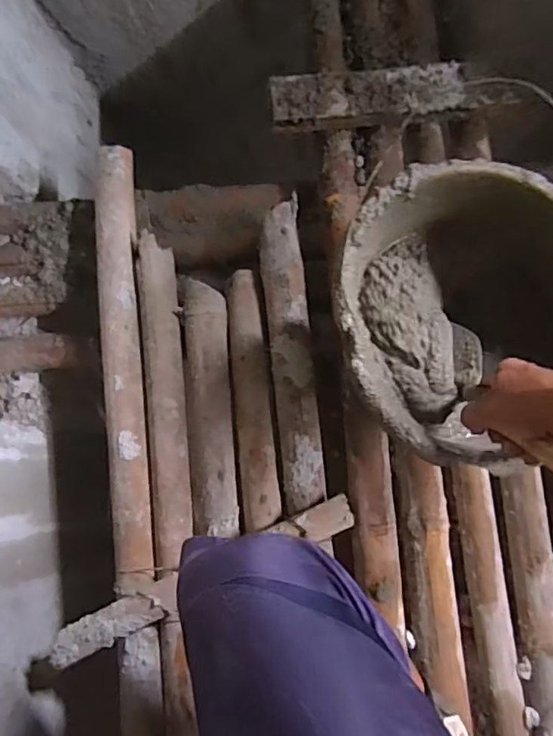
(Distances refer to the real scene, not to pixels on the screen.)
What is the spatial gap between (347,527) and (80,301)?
1.572ft

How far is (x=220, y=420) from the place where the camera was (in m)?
0.731

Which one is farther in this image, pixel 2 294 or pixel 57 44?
pixel 57 44

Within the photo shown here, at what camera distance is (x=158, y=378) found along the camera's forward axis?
734 millimetres

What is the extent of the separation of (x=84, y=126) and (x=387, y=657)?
3.414 feet

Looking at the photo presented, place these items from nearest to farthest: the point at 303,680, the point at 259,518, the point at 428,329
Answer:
the point at 303,680 → the point at 428,329 → the point at 259,518

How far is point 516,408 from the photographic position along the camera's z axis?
45.0 cm

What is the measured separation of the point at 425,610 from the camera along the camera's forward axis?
0.676 m

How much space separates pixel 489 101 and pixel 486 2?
31.3cm

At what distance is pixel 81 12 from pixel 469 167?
2.432 feet

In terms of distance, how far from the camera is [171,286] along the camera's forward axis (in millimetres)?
758

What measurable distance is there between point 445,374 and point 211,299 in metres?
0.320

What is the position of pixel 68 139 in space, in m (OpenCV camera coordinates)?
(-0.360, -0.397, 0.994)

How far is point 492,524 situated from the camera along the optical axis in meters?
0.684

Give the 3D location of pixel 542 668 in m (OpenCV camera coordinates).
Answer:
(0.301, 0.340, 0.647)

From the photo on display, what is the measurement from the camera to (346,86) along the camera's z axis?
28.56 inches

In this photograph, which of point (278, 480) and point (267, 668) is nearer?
point (267, 668)

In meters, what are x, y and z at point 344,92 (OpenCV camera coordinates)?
(0.086, -0.347, 0.724)

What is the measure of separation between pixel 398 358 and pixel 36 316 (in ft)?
1.798

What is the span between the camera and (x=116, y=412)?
28.85 inches

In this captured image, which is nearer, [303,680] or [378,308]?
[303,680]

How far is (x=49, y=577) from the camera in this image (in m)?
0.807

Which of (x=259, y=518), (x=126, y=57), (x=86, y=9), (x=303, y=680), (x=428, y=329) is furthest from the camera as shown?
(x=126, y=57)
